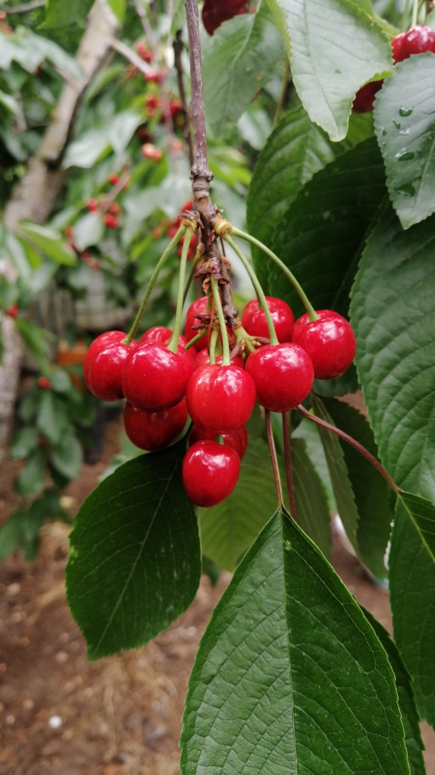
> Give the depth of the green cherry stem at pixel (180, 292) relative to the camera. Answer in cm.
22.8 cm
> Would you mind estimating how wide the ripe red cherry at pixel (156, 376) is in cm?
2.2 cm
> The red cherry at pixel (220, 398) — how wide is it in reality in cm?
2.0 cm
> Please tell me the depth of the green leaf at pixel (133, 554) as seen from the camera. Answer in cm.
25.4 cm
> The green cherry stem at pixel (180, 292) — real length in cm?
3.8 cm
